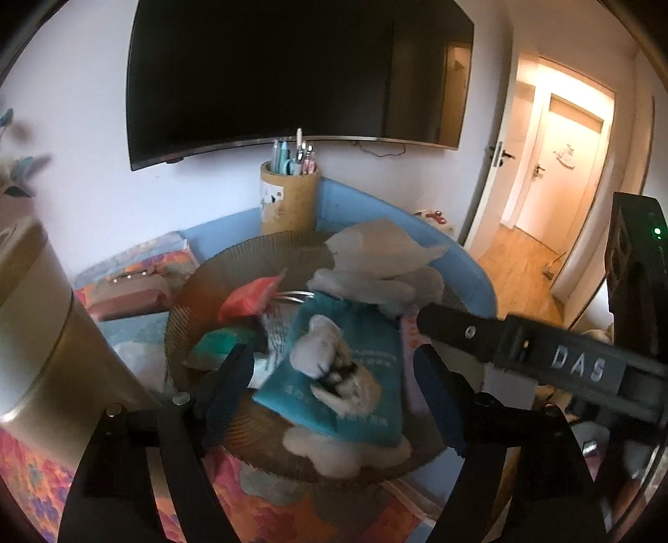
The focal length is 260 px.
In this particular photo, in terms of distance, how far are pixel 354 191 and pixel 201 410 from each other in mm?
420

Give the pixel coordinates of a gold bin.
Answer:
[42, 334]

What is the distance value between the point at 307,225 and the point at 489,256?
2514mm

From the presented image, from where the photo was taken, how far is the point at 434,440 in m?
0.134

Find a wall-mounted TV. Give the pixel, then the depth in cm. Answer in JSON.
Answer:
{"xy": [292, 75], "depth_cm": 29.6}

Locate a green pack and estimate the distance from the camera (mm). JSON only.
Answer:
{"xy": [217, 343], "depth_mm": 179}

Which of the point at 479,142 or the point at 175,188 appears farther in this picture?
the point at 479,142

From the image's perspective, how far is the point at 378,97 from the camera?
42.9cm

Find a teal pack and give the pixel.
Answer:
(376, 368)

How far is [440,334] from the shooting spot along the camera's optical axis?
0.124 metres

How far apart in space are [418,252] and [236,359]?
172 millimetres

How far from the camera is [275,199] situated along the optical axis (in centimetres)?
36.0

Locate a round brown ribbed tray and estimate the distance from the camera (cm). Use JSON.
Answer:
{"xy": [196, 288], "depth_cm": 21.5}

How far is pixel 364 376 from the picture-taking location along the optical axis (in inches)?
5.40

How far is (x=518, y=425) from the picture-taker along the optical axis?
0.177ft

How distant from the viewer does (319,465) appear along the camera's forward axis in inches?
4.60

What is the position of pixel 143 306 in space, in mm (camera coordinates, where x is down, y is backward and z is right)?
(29, -216, -198)

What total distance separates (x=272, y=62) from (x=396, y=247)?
1.050 ft

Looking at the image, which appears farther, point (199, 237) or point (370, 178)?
point (370, 178)

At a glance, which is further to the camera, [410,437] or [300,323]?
[300,323]

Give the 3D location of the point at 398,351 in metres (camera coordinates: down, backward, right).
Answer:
(0.055, -0.186, 0.052)

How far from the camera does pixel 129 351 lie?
5.93 inches

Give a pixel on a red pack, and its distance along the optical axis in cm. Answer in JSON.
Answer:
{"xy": [251, 297], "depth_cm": 21.4}
